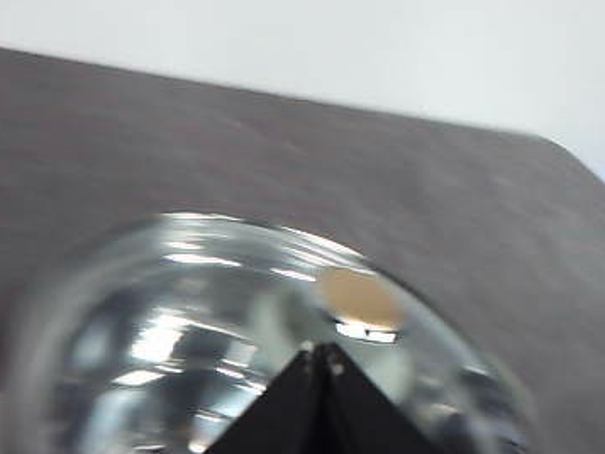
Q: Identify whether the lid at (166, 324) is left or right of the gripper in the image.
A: Left, as far as I can tell.
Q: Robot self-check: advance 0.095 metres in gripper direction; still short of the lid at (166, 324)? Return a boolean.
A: True
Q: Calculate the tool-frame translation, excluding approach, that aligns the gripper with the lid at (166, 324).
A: It's 0.072 metres left and 0.103 metres down.
